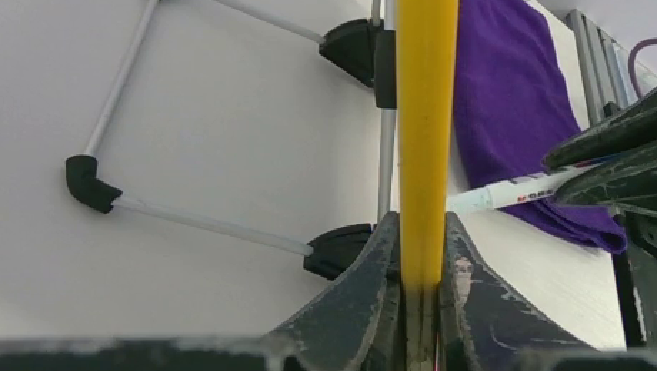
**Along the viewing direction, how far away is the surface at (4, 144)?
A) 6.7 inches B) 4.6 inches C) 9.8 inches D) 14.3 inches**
C)

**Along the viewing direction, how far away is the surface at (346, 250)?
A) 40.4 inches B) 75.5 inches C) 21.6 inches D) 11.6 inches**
D)

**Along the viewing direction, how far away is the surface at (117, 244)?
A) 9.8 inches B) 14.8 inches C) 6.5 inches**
A)

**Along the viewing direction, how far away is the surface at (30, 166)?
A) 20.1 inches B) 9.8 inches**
B)

